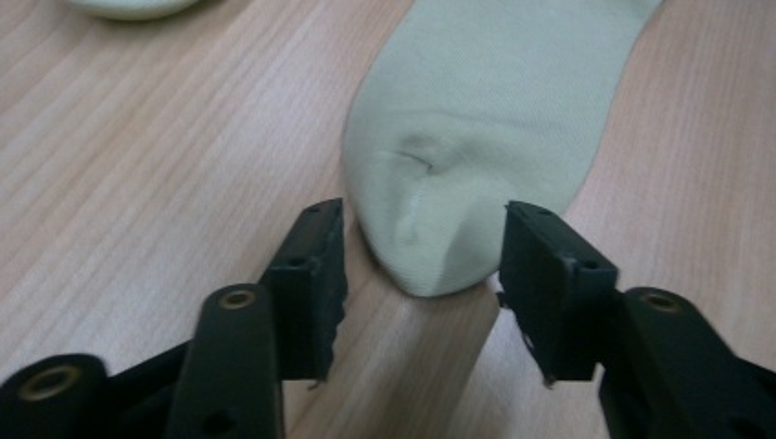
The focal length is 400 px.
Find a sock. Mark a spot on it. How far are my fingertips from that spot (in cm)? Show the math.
Where the fingertips would meet: pixel (422, 246), depth ≈ 11.4 cm
Sock: pixel (478, 116), depth ≈ 12.1 cm
Forward = object depth − fingertip depth = 12.1 − 11.4 = 0.7 cm
Right of the fingertips ≈ 1.8 cm
Down from the fingertips ≈ -3.9 cm
Total distance = √(forward² + right² + down²) = √(0.7² + 1.8² + (-3.9)²) = 4.4 cm
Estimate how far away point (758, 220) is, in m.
0.129
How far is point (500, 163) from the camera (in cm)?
11.9
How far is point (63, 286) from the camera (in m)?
0.101
